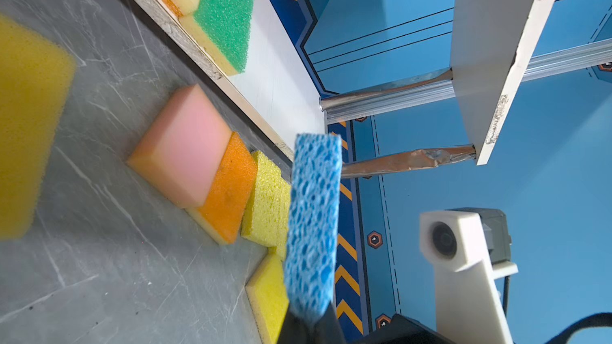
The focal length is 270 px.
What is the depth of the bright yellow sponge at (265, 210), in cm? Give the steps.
True size: about 12.2 cm
Edge pixels: (263, 245), (269, 160)
Size in the image = sqrt((269 - 263)^2 + (245 - 160)^2) = 85 px
Depth = focal length * true size / size in the image = 270 * 12.2 / 85 = 38.8 cm
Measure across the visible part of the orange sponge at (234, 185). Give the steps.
True size: about 11.3 cm
Edge pixels: (206, 232), (252, 157)
Size in the image = sqrt((252 - 206)^2 + (232 - 157)^2) = 88 px
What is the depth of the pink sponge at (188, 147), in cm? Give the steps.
True size: about 9.8 cm
Edge pixels: (159, 189), (216, 110)
Size in the image = sqrt((216 - 159)^2 + (189 - 110)^2) = 97 px
Depth = focal length * true size / size in the image = 270 * 9.8 / 97 = 27.3 cm
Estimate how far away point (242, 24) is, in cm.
28.7
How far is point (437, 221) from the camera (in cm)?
18.1
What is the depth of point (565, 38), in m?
0.725
